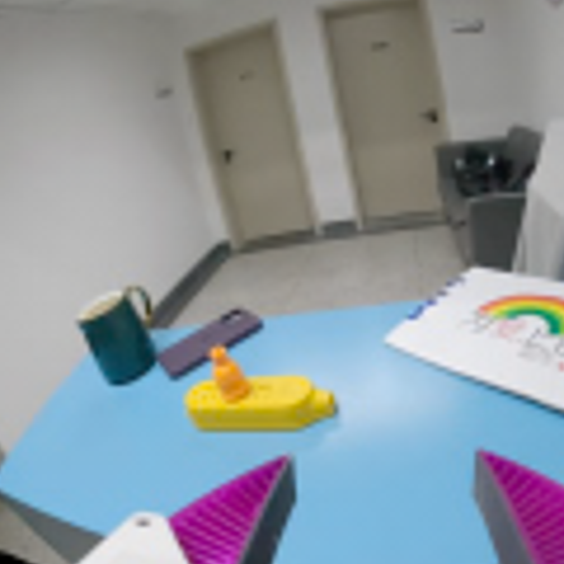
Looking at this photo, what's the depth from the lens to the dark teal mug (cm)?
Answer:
About 56 cm.
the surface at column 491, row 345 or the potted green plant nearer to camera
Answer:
I can't see the potted green plant here.
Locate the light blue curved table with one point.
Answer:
column 129, row 458
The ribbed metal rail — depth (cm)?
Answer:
No ribbed metal rail in view, so I can't say.
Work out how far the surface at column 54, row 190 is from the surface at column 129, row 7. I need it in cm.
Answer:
About 180 cm.
